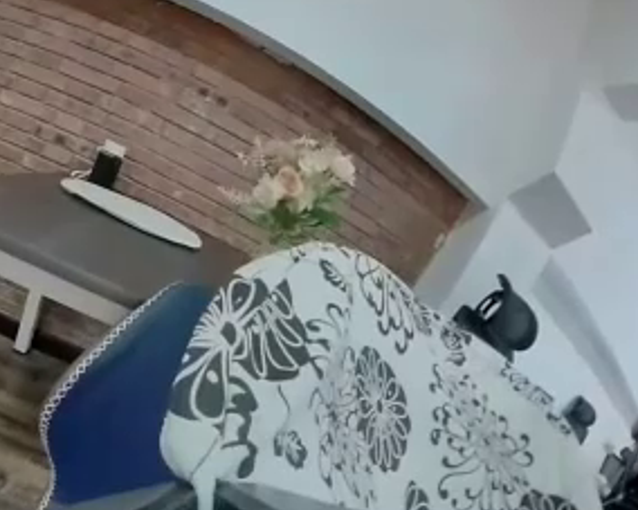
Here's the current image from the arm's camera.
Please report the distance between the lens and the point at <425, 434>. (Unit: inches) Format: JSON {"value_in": 9.1}
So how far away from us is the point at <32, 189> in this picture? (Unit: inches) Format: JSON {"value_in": 20.7}
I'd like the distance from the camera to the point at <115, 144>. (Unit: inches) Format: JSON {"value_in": 34.6}
